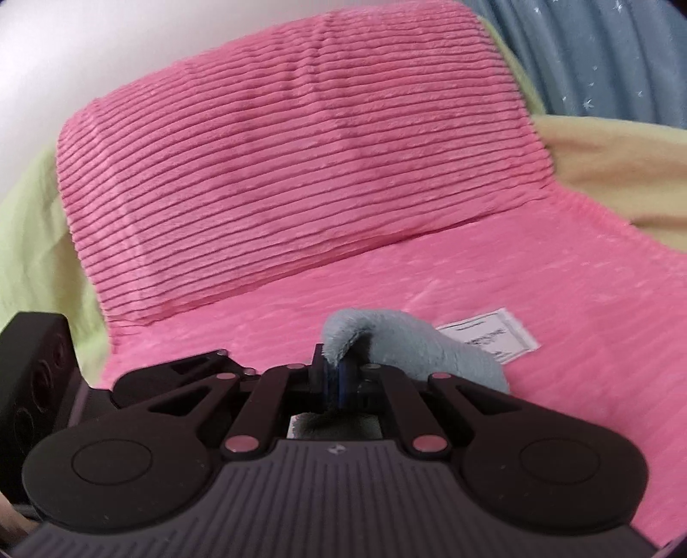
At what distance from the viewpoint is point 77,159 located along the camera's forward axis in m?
0.38

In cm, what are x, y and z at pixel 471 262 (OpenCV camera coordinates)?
(15.8, -2.1, 35.8)

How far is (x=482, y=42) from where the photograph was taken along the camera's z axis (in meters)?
0.42

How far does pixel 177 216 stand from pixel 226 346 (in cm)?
21.1

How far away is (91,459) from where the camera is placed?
0.141 ft

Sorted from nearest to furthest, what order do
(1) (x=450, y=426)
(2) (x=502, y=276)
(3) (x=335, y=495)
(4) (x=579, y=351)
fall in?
(3) (x=335, y=495)
(1) (x=450, y=426)
(4) (x=579, y=351)
(2) (x=502, y=276)

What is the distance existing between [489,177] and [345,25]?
348 millimetres

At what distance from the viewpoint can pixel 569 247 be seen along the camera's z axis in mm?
317

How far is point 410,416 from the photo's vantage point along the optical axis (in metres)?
0.07

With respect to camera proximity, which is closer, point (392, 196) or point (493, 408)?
point (493, 408)

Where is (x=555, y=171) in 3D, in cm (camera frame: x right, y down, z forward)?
(38.6, -19.3, 45.2)

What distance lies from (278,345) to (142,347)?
0.24 metres

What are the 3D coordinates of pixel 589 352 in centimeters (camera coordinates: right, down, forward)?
(19.3, 5.4, 18.7)

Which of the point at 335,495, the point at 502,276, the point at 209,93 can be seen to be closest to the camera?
the point at 335,495

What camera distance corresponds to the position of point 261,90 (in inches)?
16.07

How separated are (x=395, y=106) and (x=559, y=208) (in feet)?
0.99

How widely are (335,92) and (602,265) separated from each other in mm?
421

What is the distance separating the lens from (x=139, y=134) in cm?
39.1

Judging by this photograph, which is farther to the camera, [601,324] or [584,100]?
[584,100]

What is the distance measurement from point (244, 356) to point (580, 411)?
1.015 ft

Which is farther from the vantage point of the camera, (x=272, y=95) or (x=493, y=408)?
(x=272, y=95)

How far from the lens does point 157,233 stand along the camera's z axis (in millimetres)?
428

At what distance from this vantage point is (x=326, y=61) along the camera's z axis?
41.5 centimetres
